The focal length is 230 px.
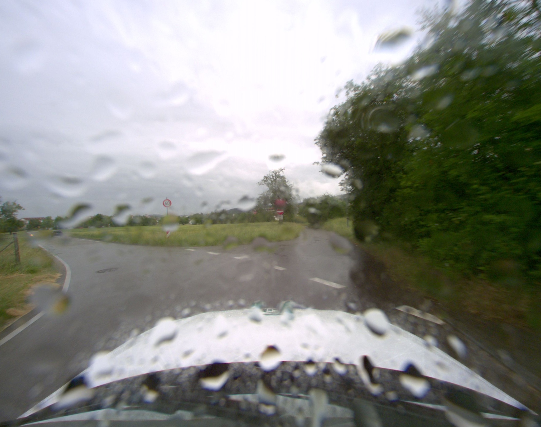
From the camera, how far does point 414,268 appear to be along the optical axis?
17.4 ft

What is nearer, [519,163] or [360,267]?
[519,163]

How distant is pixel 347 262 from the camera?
7940 millimetres

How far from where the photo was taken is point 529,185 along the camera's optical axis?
2.97 meters

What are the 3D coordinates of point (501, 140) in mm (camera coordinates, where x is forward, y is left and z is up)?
(3952, -3895, 1206)

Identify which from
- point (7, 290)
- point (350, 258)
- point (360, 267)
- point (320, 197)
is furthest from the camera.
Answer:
point (320, 197)

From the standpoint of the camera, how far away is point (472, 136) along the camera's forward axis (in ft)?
12.5

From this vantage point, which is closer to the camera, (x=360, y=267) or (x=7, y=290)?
(x=7, y=290)

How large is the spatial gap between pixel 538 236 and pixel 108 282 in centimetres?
906

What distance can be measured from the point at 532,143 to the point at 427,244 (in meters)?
2.56

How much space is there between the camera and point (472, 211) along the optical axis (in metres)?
4.60

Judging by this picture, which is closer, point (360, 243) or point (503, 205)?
point (503, 205)

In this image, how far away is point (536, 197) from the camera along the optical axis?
9.43 ft

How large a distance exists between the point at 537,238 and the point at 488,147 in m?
1.47

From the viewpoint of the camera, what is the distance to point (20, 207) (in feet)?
137

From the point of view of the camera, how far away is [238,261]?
8807 millimetres

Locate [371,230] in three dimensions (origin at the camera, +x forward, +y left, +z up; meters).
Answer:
(12.24, -5.35, -0.89)

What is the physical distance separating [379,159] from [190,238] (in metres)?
12.7

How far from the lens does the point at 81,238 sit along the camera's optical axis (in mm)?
32914

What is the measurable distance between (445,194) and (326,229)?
23.2 m

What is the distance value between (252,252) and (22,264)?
27.8ft

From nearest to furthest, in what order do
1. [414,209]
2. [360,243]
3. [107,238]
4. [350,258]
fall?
[414,209] < [350,258] < [360,243] < [107,238]

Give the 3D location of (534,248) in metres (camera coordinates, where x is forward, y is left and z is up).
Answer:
(3.34, -3.81, -0.50)
